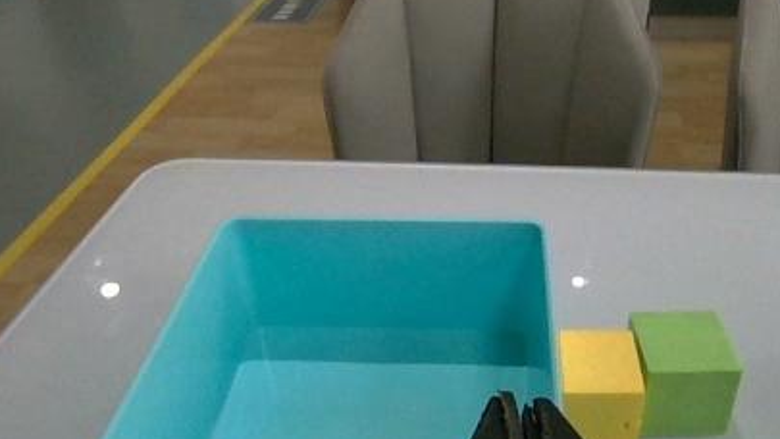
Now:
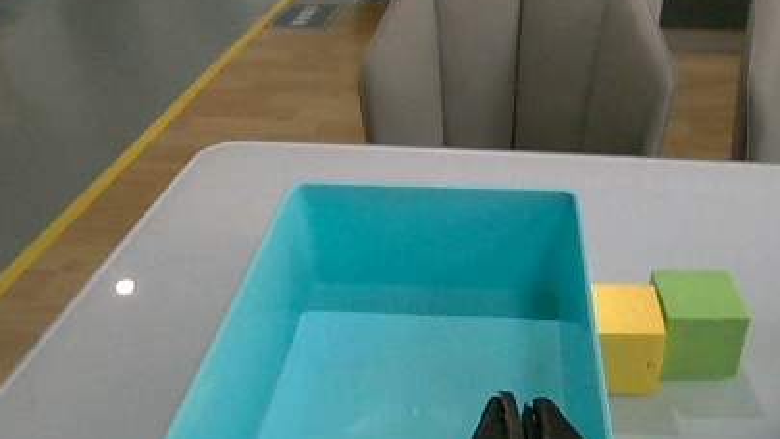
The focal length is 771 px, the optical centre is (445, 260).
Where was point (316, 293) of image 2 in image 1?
[256, 339]
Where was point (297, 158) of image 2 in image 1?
[252, 176]
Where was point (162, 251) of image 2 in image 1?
[95, 288]
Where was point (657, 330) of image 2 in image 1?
[635, 387]
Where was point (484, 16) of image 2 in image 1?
[454, 16]
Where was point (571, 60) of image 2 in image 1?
[548, 62]
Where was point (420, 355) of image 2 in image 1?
[371, 411]
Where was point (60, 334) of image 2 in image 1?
out of view
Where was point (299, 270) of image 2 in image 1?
[236, 315]
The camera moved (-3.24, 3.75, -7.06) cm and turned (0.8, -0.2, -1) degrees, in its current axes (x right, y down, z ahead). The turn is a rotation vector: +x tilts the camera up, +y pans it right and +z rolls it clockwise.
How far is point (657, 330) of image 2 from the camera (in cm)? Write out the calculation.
In image 1: (635, 387)
Lens distortion: small
Corrected for the turn = (635, 387) rotated by (-0.8, 0.2, 1) degrees = (636, 402)
Parallax in y = 402 - 330 = 72 px
Pixels from centre = 402 - 260 = 142 px
Depth = (focal length * move down - pixels from centre * move ahead) / parallax = (771 * 3.75 - 142 * (-7.06)) / 72 = (2891.25 - (-1002.52)) / 72 = 3893.77 / 72 = 54.1 cm
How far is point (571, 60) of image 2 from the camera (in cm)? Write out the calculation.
In image 1: (548, 62)
Lens distortion: small
Corrected for the turn = (548, 62) rotated by (-0.8, 0.2, 1) degrees = (554, 75)
Parallax in x = 554 - 571 = -17 px
Pixels from centre = 554 - 445 = 109 px
Depth = (focal length * move right - pixels from centre * move ahead) / parallax = (771 * (-3.24) - 109 * (-7.06)) / (-17) = (-2498.04 - (-769.54)) / (-17) = -1728.5 / (-17) = 101.7 cm
